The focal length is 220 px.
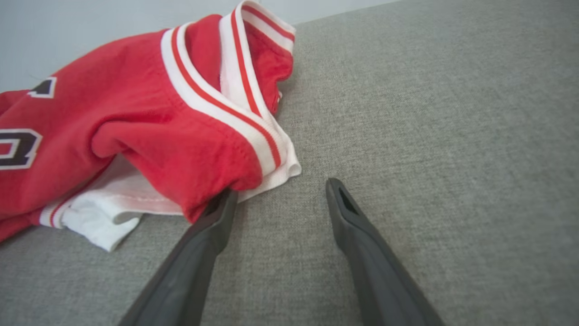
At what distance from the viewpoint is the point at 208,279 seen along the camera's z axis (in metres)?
0.073

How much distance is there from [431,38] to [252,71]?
0.132 metres

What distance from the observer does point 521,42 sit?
131 mm

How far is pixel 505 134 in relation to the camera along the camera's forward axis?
0.308 feet

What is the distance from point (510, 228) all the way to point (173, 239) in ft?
0.434

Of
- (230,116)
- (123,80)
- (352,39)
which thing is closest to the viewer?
(230,116)

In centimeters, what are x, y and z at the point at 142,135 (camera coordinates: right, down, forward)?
(-5.9, -1.1, 9.0)

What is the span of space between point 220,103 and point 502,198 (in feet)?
0.397

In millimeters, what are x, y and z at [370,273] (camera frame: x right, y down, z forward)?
(24, 33, 65)

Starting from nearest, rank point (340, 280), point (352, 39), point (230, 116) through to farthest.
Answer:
point (340, 280)
point (230, 116)
point (352, 39)

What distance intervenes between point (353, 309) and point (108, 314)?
98 mm

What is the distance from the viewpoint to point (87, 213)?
11.0 cm

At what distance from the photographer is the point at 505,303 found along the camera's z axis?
0.207ft

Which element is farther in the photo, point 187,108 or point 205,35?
point 205,35

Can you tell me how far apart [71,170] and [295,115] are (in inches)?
4.59

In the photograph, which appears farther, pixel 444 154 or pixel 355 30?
pixel 355 30

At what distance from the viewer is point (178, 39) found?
0.123 m

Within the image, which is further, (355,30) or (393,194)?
(355,30)

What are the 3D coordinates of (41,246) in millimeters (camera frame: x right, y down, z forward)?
(-139, 47, 117)

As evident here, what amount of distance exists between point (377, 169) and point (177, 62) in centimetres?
11.4

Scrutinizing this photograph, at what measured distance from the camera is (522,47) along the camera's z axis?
0.128 metres

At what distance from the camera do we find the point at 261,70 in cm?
13.4

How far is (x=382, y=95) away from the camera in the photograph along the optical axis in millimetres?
126
